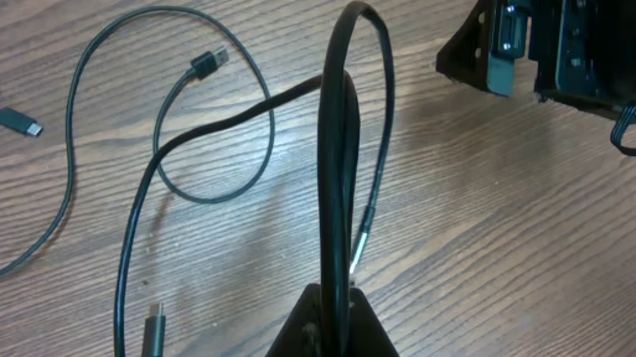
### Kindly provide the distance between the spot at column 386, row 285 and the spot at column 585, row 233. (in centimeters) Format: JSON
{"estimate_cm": 19.8}

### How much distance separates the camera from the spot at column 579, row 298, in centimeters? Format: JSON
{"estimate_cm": 34.7}

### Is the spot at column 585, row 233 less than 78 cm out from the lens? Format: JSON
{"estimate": true}

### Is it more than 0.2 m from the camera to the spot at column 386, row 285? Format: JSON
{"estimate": true}

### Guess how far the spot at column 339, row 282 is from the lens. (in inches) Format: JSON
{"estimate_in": 3.0}

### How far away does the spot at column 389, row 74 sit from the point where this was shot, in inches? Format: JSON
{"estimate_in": 13.7}

